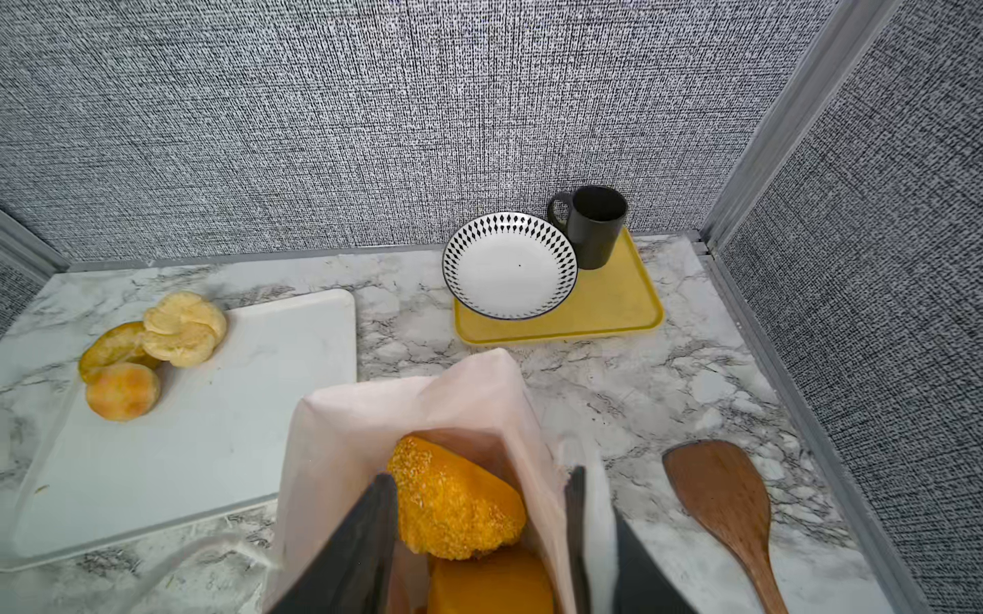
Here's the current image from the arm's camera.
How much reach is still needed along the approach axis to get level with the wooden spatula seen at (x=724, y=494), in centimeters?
19 centimeters

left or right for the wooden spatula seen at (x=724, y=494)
Right

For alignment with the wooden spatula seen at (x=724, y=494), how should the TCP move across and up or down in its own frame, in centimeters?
Right 27 centimeters, down 26 centimeters

